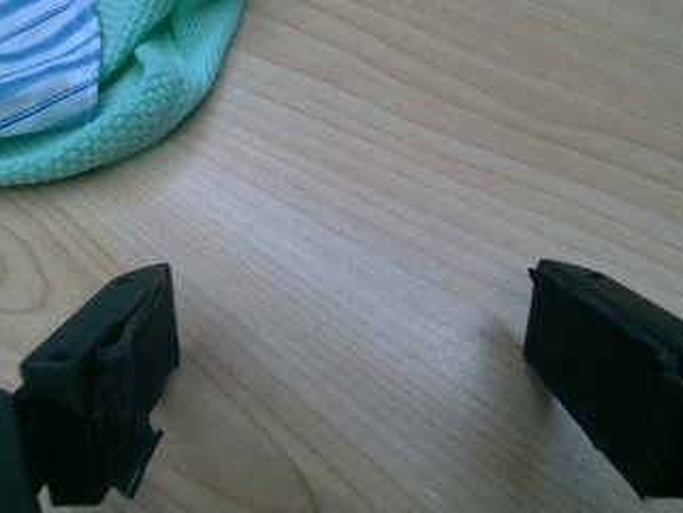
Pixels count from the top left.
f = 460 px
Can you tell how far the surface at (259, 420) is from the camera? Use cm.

I'd say 9.8 cm.

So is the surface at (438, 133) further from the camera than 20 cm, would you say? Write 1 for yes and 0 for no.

0

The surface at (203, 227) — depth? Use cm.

The camera is 11.9 cm from the surface at (203, 227).

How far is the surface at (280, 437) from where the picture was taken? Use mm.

Roughly 96 mm from the viewpoint.

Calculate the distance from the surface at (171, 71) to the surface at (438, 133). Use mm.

Close to 79 mm.

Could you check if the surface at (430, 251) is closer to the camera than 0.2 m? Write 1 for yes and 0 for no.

1

